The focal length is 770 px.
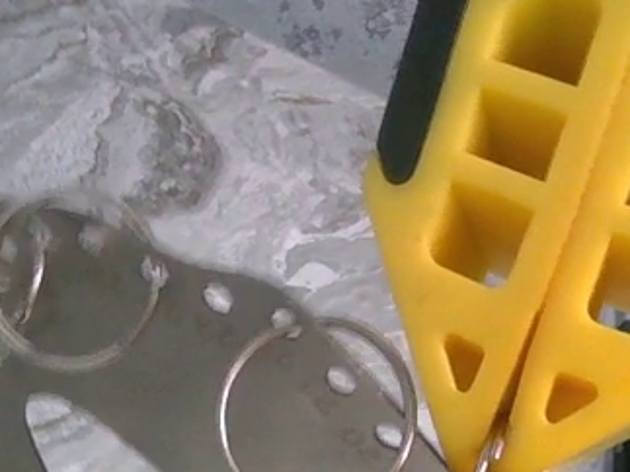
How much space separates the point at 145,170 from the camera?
492mm

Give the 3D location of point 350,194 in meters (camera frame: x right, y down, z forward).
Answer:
(0.026, -0.029, 0.540)

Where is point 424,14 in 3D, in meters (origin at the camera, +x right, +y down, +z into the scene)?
(0.013, -0.026, 0.088)

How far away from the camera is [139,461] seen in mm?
356

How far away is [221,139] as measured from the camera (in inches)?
21.15

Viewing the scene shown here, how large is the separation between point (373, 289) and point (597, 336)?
40.2cm

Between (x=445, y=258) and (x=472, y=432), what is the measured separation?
0.068 ft

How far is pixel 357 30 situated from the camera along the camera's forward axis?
2.319ft

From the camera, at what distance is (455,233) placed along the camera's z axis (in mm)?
92

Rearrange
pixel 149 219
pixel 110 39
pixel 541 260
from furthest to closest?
pixel 110 39 → pixel 149 219 → pixel 541 260

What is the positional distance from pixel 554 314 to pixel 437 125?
0.99 inches

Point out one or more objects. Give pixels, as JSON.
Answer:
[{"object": "keyring", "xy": [225, 416]}]

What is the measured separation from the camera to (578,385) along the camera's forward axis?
3.23 inches

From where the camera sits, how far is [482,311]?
0.085 m

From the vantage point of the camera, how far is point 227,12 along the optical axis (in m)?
0.739

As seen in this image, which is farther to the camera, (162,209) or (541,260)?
(162,209)

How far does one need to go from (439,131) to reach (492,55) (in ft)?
0.034

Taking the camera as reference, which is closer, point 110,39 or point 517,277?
point 517,277
